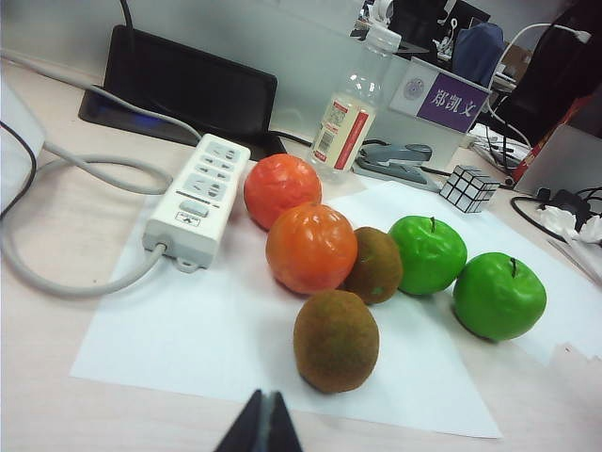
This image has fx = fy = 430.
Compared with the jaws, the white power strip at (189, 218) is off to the left.
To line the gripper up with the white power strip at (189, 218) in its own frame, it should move 3 in left and 3 in down.
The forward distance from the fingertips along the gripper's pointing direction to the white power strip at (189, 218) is 9 in.
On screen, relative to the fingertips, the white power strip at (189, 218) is higher.
